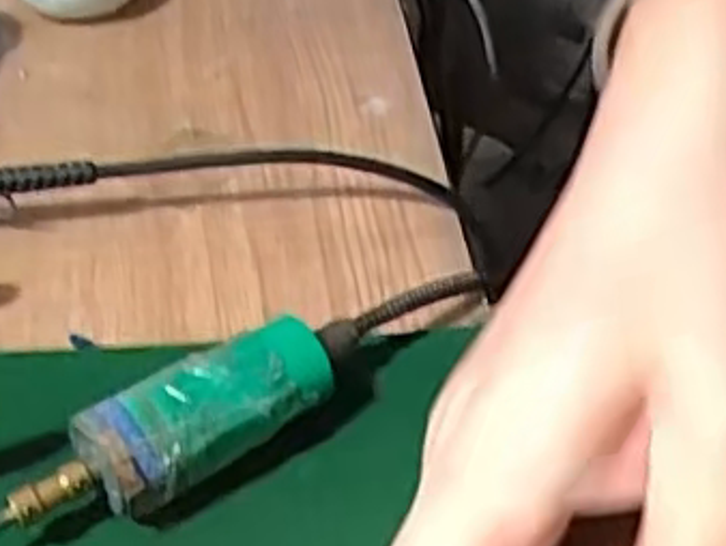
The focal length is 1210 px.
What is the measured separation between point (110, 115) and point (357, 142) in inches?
3.47

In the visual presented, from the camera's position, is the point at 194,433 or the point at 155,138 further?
the point at 155,138

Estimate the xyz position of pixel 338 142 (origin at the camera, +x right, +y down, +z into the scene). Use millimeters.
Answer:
(-9, -46, 430)

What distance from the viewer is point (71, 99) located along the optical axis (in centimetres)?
42.8

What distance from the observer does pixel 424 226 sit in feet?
1.280

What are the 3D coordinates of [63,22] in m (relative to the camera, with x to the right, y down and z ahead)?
(-0.115, -0.096, 0.460)

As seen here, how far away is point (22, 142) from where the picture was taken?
414 millimetres

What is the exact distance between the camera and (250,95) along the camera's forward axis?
437 mm

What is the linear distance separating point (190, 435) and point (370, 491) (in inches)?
1.99

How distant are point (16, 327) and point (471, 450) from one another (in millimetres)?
188

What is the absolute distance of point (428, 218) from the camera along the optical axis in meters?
0.391

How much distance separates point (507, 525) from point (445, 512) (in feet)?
0.034

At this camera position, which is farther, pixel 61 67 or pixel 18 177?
pixel 61 67

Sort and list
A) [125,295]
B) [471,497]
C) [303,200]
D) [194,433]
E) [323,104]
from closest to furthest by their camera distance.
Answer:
[471,497] < [194,433] < [125,295] < [303,200] < [323,104]

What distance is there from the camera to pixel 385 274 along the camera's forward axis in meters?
0.377

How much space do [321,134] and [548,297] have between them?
0.734 ft

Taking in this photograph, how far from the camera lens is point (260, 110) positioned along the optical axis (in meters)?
0.435

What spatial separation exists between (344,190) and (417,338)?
7.0cm

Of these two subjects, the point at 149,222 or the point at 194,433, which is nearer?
the point at 194,433

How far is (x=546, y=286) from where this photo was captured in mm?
220

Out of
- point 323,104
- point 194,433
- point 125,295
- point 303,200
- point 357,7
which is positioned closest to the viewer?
point 194,433

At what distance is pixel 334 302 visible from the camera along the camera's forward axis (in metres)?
0.370

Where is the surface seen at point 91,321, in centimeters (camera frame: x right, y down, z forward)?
(-7.9, 1.4, 34.8)
